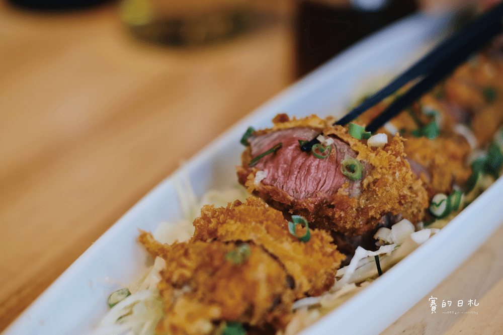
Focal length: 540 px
camera range to the green herb garnish at (x=265, y=154): 151mm
camera range to the golden fried crust at (x=342, y=206): 139mm
camera range to the point at (x=158, y=195): 157mm
camera range to the pink beef interior at (x=301, y=165): 145mm
camera range to the crispy fried coating at (x=246, y=277): 118mm
camera range to the point at (x=347, y=136): 147mm
lens-to-point at (x=289, y=123) distance: 158mm
lens-to-point at (x=431, y=61) distance: 177mm
